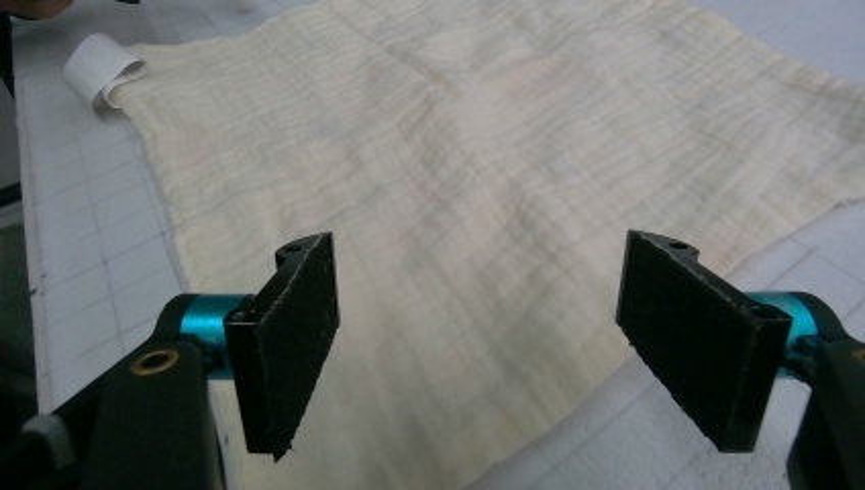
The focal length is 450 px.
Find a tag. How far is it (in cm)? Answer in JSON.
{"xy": [96, 66], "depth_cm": 24.5}
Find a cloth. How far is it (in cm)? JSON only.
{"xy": [460, 154], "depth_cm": 19.6}
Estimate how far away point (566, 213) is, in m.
0.17
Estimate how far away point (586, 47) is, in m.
0.24
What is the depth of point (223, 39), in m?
0.28
